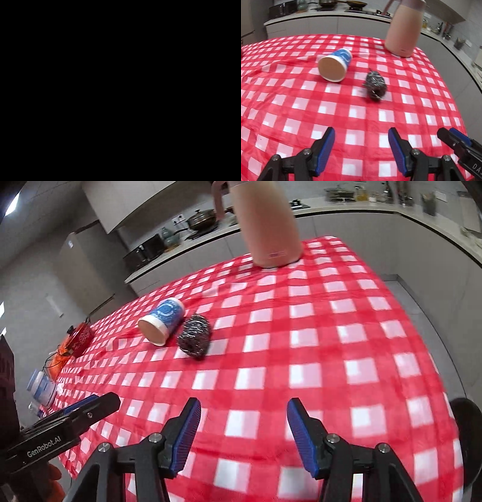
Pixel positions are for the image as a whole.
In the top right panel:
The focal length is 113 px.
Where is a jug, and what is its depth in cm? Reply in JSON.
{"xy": [404, 28], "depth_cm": 32.6}
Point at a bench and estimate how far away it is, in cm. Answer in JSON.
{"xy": [356, 115], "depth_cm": 23.1}
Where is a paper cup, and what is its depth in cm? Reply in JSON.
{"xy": [335, 67], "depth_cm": 24.9}
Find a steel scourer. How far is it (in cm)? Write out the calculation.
Pixel: (376, 84)
Edges: (365, 78), (385, 93)
Span in the image = sqrt((385 - 365)^2 + (93 - 78)^2) = 25 px
Actual span: about 5.6 cm
Depth = focal length * actual span / span in the image = 113 * 5.6 / 25 = 25.3 cm
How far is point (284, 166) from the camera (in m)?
0.06
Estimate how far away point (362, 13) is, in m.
1.24
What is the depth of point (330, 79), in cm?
28.0
